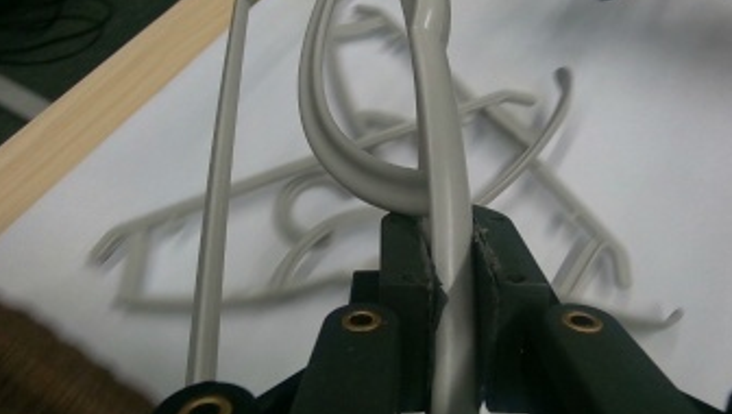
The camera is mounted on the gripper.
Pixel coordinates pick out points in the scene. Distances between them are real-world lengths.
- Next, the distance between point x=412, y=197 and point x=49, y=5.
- 2.011m
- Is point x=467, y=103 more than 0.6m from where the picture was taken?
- no
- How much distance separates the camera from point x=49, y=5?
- 1.672m
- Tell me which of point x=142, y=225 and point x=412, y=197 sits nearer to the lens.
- point x=412, y=197
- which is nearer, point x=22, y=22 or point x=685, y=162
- point x=685, y=162
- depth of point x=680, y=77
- 0.408m
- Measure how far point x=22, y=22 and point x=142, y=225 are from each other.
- 1.690m
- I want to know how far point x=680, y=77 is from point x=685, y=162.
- 0.097m
